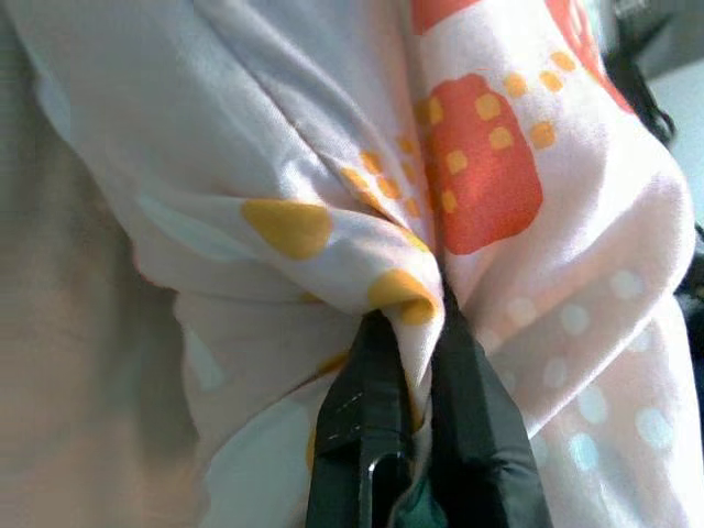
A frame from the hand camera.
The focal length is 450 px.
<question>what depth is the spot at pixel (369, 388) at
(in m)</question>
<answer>I'd estimate 0.068 m.</answer>
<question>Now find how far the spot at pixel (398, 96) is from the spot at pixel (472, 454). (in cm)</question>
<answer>I'd say 7.3 cm.</answer>
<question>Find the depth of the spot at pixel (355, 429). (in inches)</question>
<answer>I'd estimate 2.6 in.</answer>
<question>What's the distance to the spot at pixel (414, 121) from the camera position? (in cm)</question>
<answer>Looks like 9.6 cm.</answer>
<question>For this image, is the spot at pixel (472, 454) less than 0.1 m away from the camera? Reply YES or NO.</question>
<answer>YES</answer>
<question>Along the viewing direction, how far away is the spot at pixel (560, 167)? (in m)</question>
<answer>I'd say 0.094 m.</answer>
